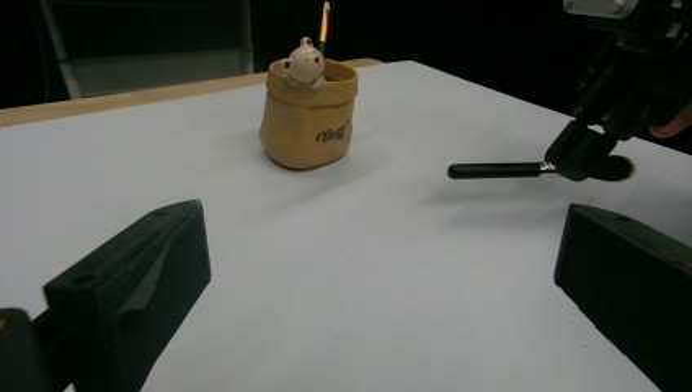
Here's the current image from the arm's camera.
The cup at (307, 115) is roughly 7.3 cm across.
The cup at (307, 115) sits 28.3 cm from the camera.
